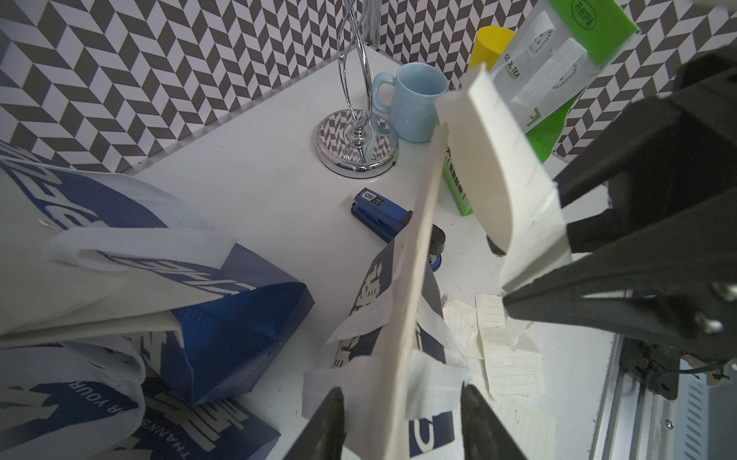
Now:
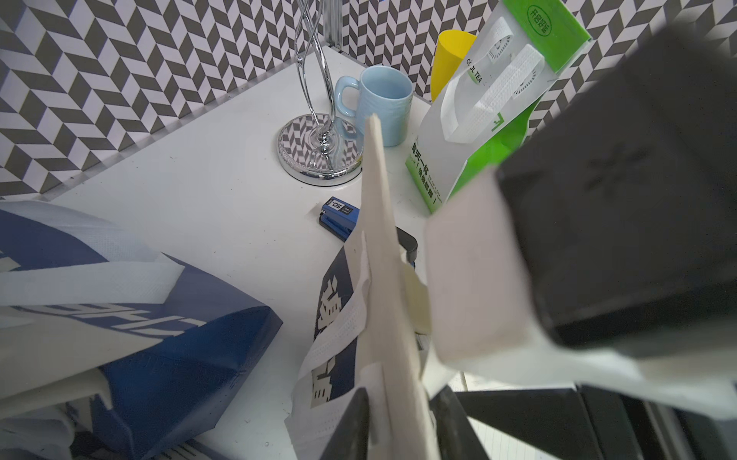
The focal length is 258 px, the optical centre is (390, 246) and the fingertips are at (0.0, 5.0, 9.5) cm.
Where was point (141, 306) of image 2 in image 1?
[202, 269]
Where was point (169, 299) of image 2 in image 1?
[224, 267]
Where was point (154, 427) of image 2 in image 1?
[206, 377]
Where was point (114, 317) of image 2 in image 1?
[183, 275]
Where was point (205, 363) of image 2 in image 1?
[250, 328]
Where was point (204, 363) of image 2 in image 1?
[249, 328]
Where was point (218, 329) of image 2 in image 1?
[264, 297]
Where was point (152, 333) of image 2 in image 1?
[214, 290]
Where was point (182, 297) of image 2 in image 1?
[234, 267]
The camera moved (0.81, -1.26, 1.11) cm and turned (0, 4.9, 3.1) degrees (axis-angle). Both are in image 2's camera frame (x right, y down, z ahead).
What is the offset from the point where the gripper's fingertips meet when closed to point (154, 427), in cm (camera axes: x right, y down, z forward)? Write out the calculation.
In image 1: (206, 377)
Lens distortion: small, but non-square pixels can throw off triangulation
Estimated depth ≈ 14.9 cm
Right of the camera ≈ -13.9 cm
Down from the camera ≈ 9.8 cm
From the fingertips = (right, down, depth) − fingertips = (-13.9, 9.8, 14.9) − (0.0, 5.0, 9.5) = (-13.9, 4.8, 5.4) cm
Is that point where the fingertips would close? no
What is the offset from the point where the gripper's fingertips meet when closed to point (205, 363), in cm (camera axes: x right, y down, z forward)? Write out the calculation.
In image 1: (250, 328)
Lens distortion: small, but non-square pixels can throw off triangulation
Estimated depth ≈ 17.1 cm
Right of the camera ≈ -12.4 cm
Down from the camera ≈ 7.3 cm
From the fingertips = (right, down, depth) − fingertips = (-12.4, 7.3, 17.1) − (0.0, 5.0, 9.5) = (-12.4, 2.3, 7.6) cm
Is that point where the fingertips would close? no
